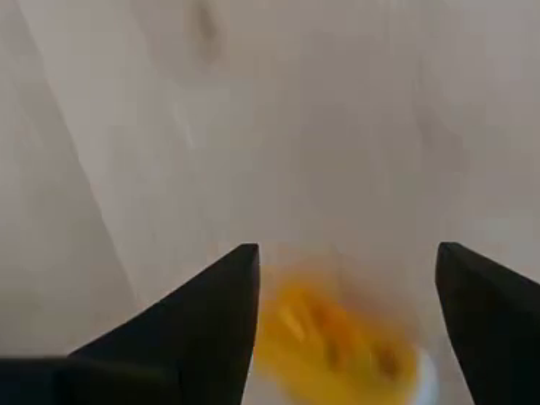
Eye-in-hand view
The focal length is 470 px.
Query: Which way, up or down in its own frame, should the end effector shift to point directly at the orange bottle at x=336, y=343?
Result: Down.
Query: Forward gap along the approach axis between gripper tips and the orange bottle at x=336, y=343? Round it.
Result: Approx. 6 centimeters.
